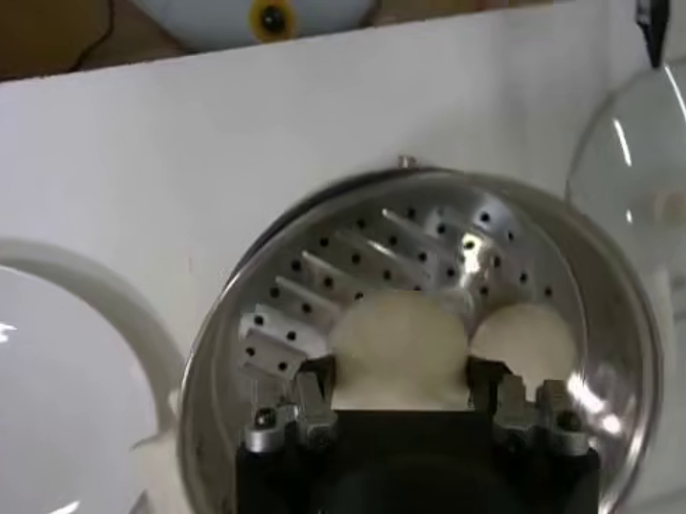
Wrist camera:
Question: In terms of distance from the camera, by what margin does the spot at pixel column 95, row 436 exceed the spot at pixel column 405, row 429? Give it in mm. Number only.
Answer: 320

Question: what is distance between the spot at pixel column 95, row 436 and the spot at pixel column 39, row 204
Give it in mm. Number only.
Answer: 231

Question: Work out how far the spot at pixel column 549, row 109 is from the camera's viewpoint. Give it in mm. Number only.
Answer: 452

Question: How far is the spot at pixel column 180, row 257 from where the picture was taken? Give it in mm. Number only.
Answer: 449

